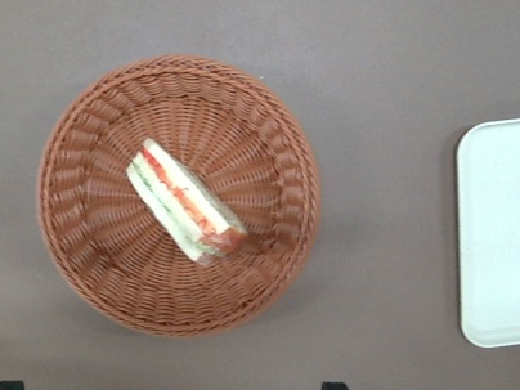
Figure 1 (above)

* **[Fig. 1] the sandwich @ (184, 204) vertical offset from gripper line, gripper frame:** up: 0.9 inches
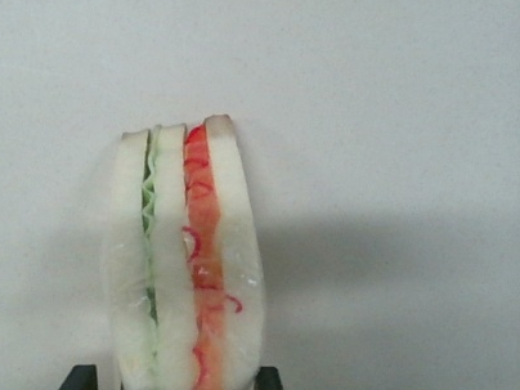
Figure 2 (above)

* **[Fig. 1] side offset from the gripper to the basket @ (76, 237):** left: 5.5 inches
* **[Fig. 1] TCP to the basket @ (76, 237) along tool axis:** 15.5 inches
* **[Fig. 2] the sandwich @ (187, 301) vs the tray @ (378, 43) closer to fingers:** the sandwich
